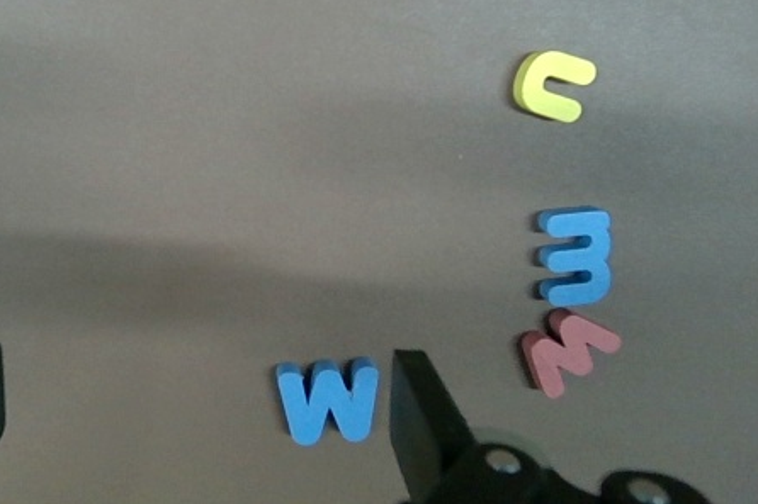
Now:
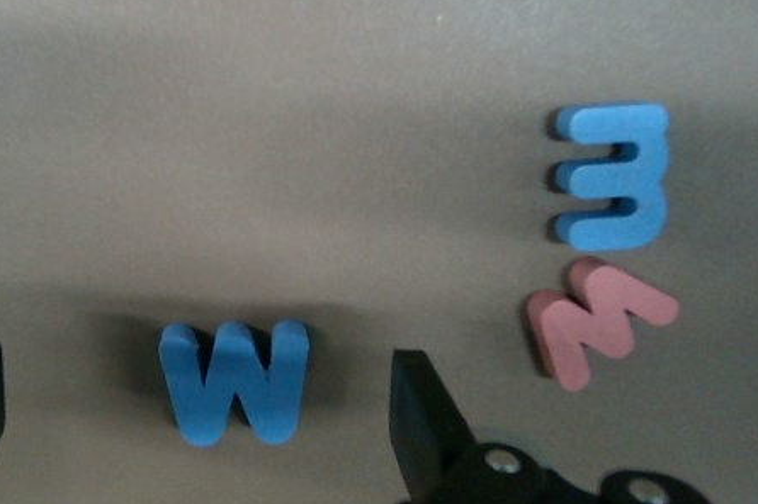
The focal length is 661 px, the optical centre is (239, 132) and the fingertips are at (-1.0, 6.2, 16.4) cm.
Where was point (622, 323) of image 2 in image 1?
[585, 352]
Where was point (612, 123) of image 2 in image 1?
[574, 222]
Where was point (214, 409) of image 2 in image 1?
[314, 422]
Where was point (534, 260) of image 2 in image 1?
[525, 311]
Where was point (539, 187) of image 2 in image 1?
[527, 263]
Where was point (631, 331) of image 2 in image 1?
[590, 357]
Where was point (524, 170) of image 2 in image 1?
[516, 251]
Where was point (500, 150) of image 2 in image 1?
[500, 237]
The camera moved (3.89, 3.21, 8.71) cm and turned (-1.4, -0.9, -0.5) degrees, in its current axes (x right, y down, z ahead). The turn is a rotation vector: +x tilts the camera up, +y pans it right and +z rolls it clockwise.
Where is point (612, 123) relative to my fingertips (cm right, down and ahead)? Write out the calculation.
Match in image 1: (574, 222)
Lens distortion: small
Without the rotation = (574, 222) rotated by (1.4, 0.9, 0.5) degrees = (585, 209)
Parallax in y = 209 − 123 = 86 px
Pixels from centre = 209 − 132 = 77 px
Depth = (focal length × move down − pixels from centre × move ahead) ÷ parallax = (661 × 3.21 − 77 × 8.71) ÷ 86 = (2121.81 − 670.67) ÷ 86 = 1451.14 ÷ 86 = 16.9 cm
Right of the camera = (x − centre x) × depth ÷ focal length = (612 − 239) × 16.9 ÷ 661 = 9.5 cm
Down from the camera = (y − centre y) × depth ÷ focal length = (123 − 132) × 16.9 ÷ 661 = -0.2 cm
From the fingertips = (right, down, depth) − fingertips = (9.5, -0.2, 16.9) − (-1.0, 6.2, 16.4) = (10.5, -6.4, 0.5) cm
Is that point where the fingertips would close? no
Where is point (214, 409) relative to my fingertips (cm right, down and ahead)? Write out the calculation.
Match in image 1: (314, 422)
Lens distortion: small
Without the rotation = (314, 422) rotated by (1.4, 0.9, 0.5) degrees = (321, 404)
Parallax in x = 321 − 214 = 107 px
Pixels from centre = 321 − 239 = 82 px
Depth = (focal length × move right − pixels from centre × move ahead) ÷ parallax = (661 × 3.89 − 82 × 8.71) ÷ 107 = (2571.29 − 714.22) ÷ 107 = 1857.07 ÷ 107 = 17.4 cm
Right of the camera = (x − centre x) × depth ÷ focal length = (214 − 239) × 17.4 ÷ 661 = -0.7 cm
Down from the camera = (y − centre y) × depth ÷ focal length = (409 − 132) × 17.4 ÷ 661 = 7.3 cm
From the fingertips = (right, down, depth) − fingertips = (-0.7, 7.3, 17.4) − (-1.0, 6.2, 16.4) = (0.3, 1.1, 1.0) cm
Is that point where the fingertips would close? maybe
